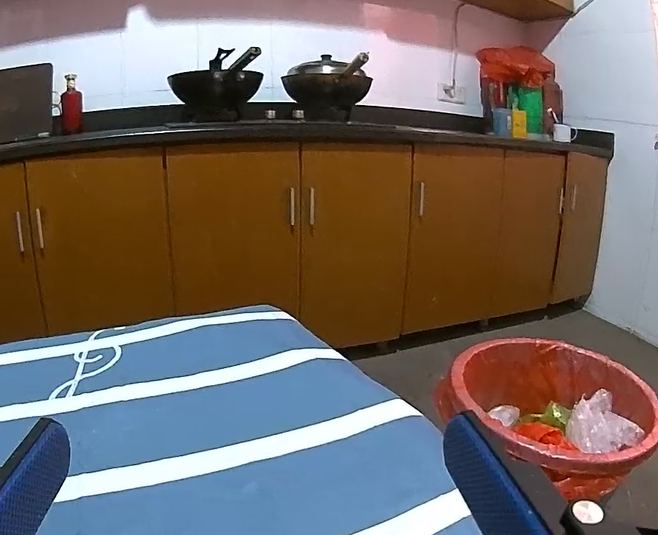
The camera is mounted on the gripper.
Which one is less deep in the scene, the surface at (290, 289) or the cloth at (186, 474)? -> The cloth at (186, 474) is closer to the camera.
Does the surface at (330, 101) lie beyond 1 m of the camera? -> Yes.
What's the camera depth reading for the surface at (189, 203)? -> The camera is 1.17 m from the surface at (189, 203).
I want the one farther from the camera, the surface at (604, 143) or the surface at (177, 195). -> The surface at (604, 143), I'd say.
Tell me the distance from the viewpoint to the surface at (193, 305). -> I'd estimate 1.25 m.
distance from camera to the surface at (323, 157)? -> It's 1.29 m away.
What distance is there between the surface at (323, 157) and the cloth at (186, 474)? -> That's roughly 1.09 m.
